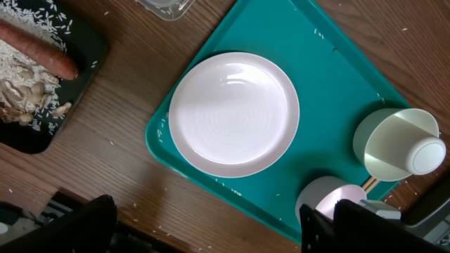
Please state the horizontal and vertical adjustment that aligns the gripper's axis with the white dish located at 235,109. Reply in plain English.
Shift 1.3 cm to the right and 5.2 cm down.
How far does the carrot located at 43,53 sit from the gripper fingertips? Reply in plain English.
Approximately 29.0 cm.
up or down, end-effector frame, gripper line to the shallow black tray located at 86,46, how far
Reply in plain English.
Nudge it 3.8 cm up.
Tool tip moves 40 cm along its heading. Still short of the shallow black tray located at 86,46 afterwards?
no
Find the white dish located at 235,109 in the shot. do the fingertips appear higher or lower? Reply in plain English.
The fingertips are lower in the shot.
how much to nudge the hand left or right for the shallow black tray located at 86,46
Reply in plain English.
Roughly 17.4 cm to the left.
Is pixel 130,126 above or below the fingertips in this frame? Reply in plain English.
In the frame, pixel 130,126 is above the fingertips.
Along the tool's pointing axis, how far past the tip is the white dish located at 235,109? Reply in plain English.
It's 24.3 cm.
